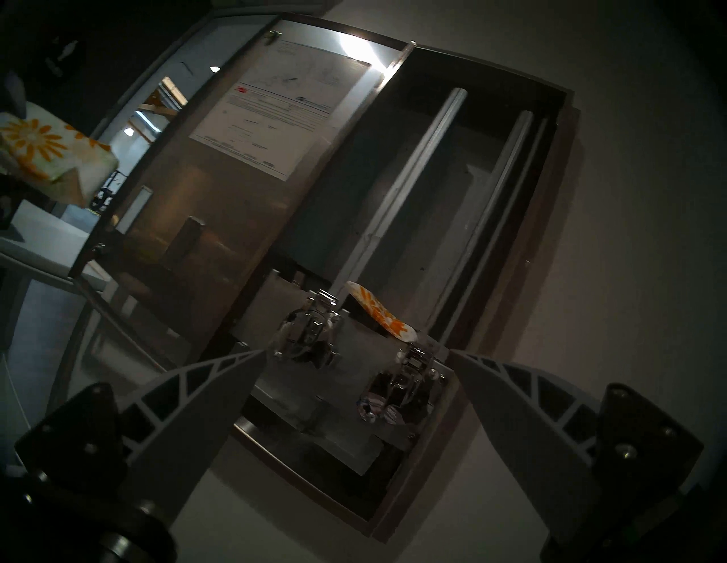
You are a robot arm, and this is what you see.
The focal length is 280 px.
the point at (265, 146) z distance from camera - 42 cm
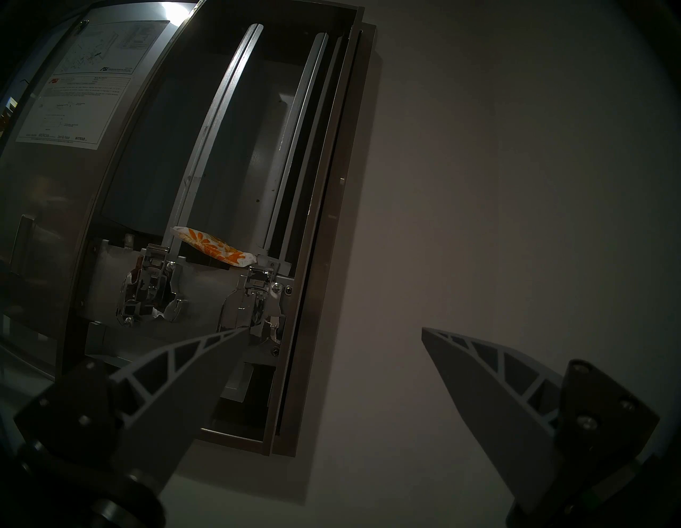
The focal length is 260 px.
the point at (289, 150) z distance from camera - 34 cm
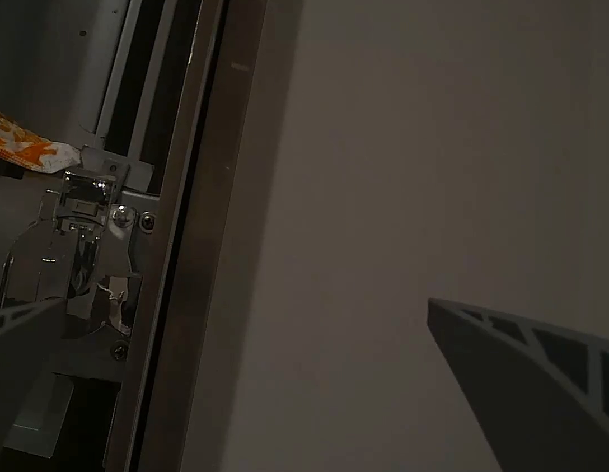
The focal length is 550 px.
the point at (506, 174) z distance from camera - 38 cm
